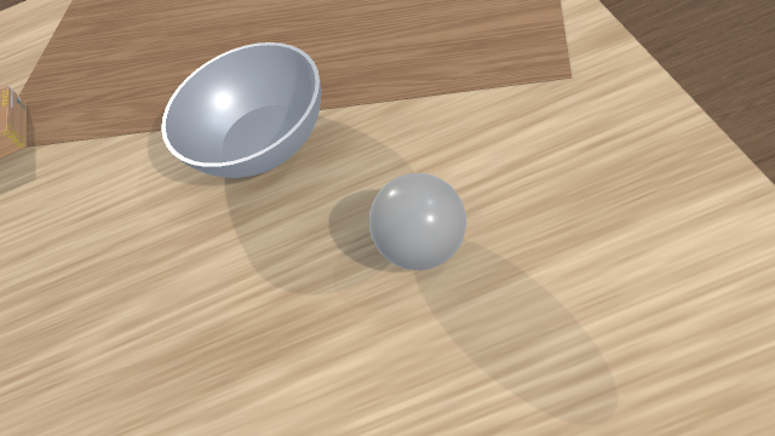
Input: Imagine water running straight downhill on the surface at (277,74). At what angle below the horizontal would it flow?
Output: about 57°
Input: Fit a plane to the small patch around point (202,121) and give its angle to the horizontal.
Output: about 53°
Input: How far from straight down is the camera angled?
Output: about 37°
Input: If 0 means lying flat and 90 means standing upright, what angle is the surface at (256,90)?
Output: about 47°
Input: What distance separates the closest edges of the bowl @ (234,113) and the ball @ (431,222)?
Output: about 8.0 cm
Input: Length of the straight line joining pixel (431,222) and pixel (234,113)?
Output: about 22.6 cm
